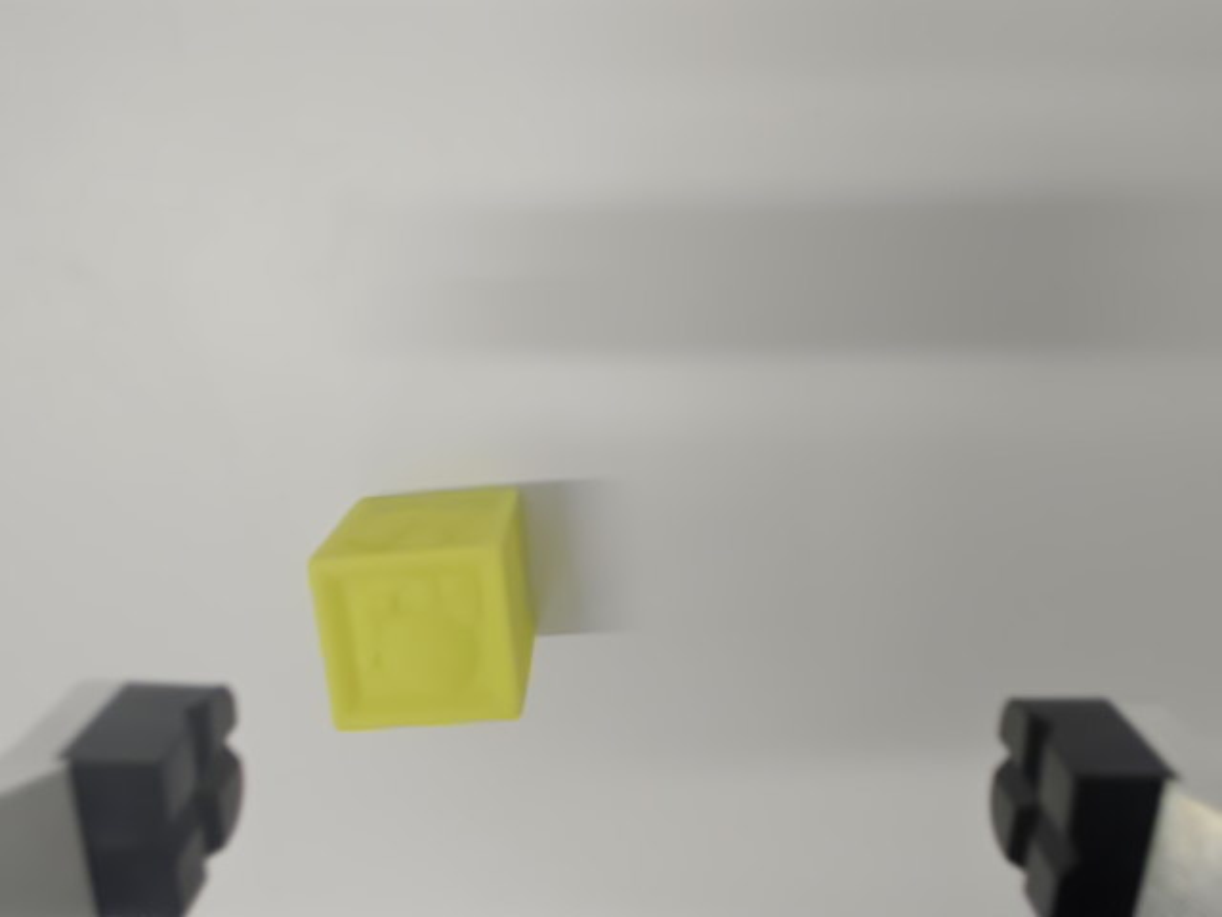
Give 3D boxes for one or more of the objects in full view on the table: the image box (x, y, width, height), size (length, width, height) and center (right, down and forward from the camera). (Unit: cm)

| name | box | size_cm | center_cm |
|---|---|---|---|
| yellow cube block | [309, 487, 226, 243] | [5.7, 5.7, 5.0] | [-5.4, 4.3, 30.1] |

